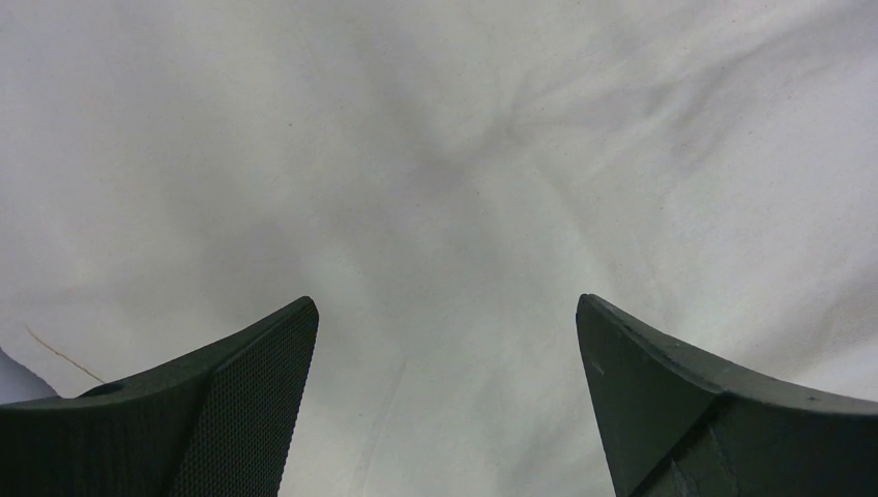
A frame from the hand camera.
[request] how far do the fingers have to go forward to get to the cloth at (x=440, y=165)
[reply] Approx. 92 mm
